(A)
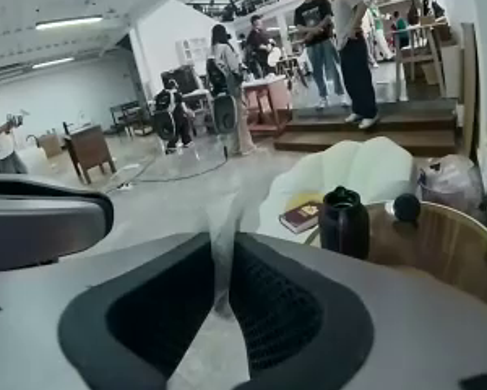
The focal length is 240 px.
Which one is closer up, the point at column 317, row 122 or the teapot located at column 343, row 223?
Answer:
the teapot located at column 343, row 223
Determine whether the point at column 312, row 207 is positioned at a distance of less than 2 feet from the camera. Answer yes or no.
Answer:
no
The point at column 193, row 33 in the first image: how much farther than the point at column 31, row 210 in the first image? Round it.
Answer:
15 feet
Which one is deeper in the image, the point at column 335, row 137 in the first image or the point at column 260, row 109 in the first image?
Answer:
the point at column 260, row 109 in the first image
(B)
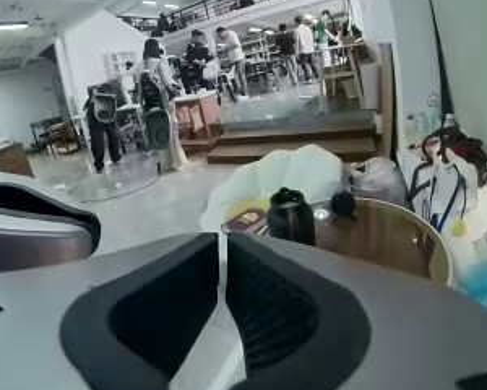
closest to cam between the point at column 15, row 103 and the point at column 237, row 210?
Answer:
the point at column 237, row 210
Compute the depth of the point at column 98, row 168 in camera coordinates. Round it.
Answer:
11 feet
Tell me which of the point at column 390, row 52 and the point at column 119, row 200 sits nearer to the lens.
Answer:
the point at column 390, row 52
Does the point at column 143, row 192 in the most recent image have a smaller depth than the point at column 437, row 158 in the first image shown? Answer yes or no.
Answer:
no
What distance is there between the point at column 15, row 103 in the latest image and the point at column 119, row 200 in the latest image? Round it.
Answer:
15 feet
